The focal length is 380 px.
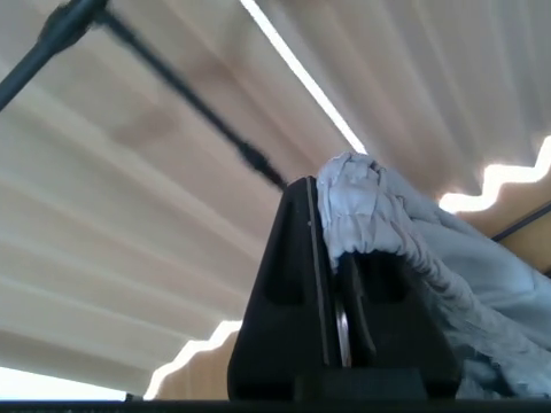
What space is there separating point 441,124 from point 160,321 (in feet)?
4.019

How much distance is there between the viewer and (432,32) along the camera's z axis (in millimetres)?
861

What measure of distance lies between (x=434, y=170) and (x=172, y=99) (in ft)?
2.645

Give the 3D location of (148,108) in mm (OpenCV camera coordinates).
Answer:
(-279, -219, 859)

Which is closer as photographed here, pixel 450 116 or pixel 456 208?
pixel 450 116

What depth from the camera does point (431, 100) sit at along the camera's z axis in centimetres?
96.3

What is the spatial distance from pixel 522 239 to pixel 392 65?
701 millimetres

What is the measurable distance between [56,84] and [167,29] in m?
0.247

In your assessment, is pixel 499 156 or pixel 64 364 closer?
pixel 499 156

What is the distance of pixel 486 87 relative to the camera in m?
0.978

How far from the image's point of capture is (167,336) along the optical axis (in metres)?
1.594

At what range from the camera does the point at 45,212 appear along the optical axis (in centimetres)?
101.3

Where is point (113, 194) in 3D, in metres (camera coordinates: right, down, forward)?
(-0.420, -0.032, 1.012)

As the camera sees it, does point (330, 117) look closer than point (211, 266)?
Yes

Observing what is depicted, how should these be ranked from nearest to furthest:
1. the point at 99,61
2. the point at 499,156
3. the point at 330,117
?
the point at 99,61
the point at 330,117
the point at 499,156

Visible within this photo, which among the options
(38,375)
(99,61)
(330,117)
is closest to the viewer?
(99,61)

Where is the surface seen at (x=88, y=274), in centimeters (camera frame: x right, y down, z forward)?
(-57.9, 21.3, 121.3)

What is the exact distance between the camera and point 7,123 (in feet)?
2.739

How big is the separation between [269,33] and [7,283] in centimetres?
105.2

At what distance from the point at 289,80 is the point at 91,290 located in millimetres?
945

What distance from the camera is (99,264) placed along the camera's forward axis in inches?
46.74

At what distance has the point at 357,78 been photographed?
2.959 feet

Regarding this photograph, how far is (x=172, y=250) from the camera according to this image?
1.205 m
